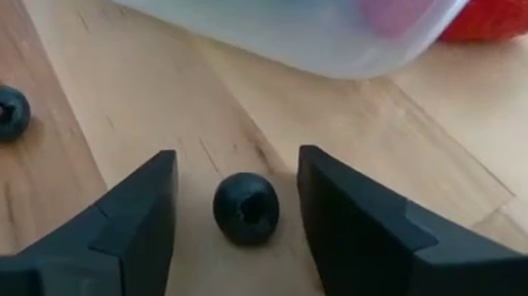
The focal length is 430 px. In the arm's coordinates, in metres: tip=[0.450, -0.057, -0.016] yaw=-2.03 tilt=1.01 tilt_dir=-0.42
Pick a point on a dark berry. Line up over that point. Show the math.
Dark berry: at (244, 204)
Going straight down, the gripper lands at: (241, 169)
Gap right in the picture ~ 0.000 m
Gap up in the picture ~ -0.012 m
Picture right, in the arm's axes = (cos(yaw), sin(yaw)) = (cos(-2.03), sin(-2.03)) = (-0.443, -0.896)
Picture up, in the arm's axes = (-sin(yaw), cos(yaw)) = (0.896, -0.443)
Move = gap right * picture right + gap up * picture up = 0.000 * (-0.443, -0.896) + (-0.012) * (0.896, -0.443) = (-0.011, 0.005) m
Target = tip + move = (0.450, -0.057) + (-0.011, 0.005) = (0.439, -0.052) m
Distance to move = sqrt((-0.011)**2 + 0.005**2) = 0.012 m
Already lined up (within 0.02 m)? 0.012 < 0.02, so yes
